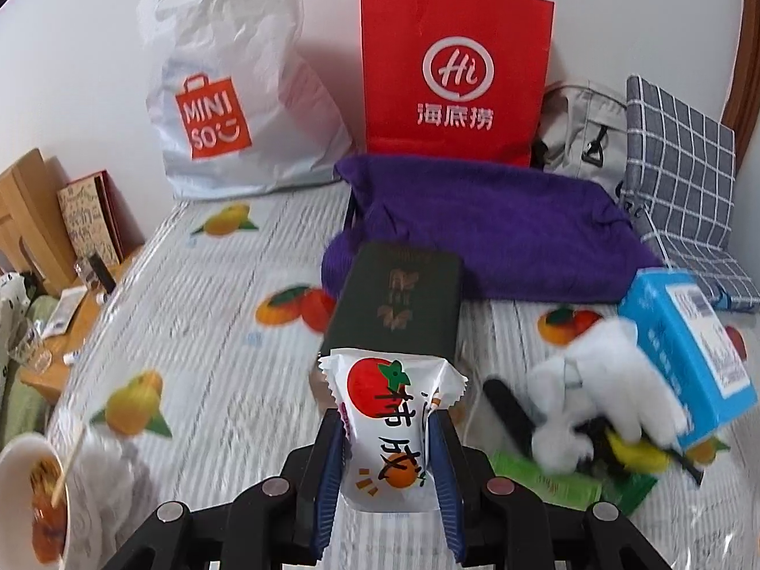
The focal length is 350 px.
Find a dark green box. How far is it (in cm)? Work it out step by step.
Pixel: (398, 299)
Edge pixels: (338, 298), (460, 304)
Apparent size = sqrt((460 - 338)^2 + (304 - 298)^2) = 122 px
True size ≈ 7.8 cm
Depth = focal length * true size / apparent size = 350 * 7.8 / 122 = 22.4 cm
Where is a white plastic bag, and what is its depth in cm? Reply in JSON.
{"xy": [231, 81], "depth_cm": 26.5}
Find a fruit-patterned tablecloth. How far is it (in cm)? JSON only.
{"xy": [208, 334], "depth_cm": 27.9}
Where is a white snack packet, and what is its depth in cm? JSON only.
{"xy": [392, 431], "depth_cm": 11.1}
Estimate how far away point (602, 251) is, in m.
0.348
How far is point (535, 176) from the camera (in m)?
0.406
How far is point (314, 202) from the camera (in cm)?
40.2
